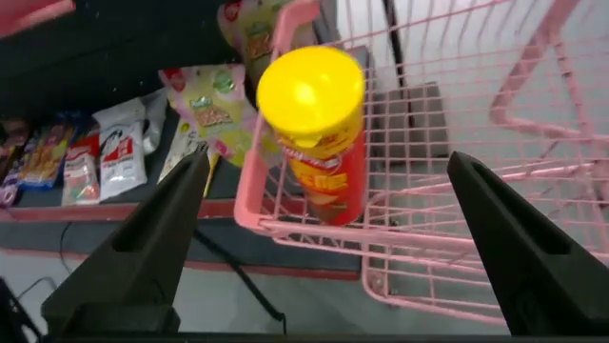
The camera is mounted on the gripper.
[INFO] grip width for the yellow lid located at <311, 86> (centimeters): 7.5
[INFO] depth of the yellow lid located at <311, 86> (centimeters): 21.3
